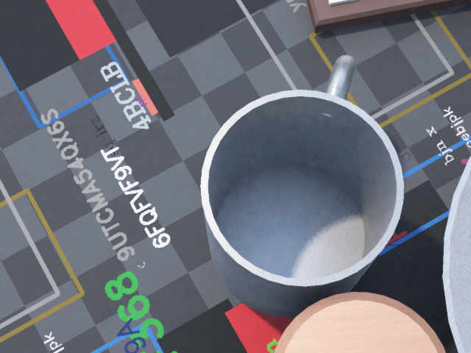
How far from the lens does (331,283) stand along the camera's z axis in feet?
1.282

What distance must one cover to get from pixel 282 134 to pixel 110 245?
0.115 meters

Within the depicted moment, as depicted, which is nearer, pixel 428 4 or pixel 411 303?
pixel 411 303

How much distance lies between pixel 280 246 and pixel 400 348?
0.427 feet

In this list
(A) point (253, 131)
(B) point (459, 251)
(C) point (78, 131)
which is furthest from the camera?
(C) point (78, 131)

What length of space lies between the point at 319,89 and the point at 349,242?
3.48 inches

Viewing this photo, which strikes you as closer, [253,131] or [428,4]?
[253,131]

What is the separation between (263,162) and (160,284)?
0.084 meters

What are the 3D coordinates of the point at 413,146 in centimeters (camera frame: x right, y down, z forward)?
(9.7, -1.6, 51.7)

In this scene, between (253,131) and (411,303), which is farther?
(411,303)

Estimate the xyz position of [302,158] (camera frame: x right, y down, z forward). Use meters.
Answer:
(0.035, -0.009, 0.499)

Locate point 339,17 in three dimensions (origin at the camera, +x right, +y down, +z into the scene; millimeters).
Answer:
(57, -88, 523)

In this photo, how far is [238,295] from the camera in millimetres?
481

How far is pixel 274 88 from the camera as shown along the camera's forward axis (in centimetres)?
52.6

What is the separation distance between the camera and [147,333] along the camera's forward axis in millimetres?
491

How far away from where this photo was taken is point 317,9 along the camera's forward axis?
52.4cm

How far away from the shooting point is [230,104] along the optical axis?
0.524m

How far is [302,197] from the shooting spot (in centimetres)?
50.6

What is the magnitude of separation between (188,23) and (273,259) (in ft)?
0.471

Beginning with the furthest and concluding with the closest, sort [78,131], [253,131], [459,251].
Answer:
[78,131] → [459,251] → [253,131]

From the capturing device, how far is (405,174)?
1.683ft

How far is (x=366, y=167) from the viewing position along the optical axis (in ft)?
1.472

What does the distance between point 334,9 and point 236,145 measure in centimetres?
12.7
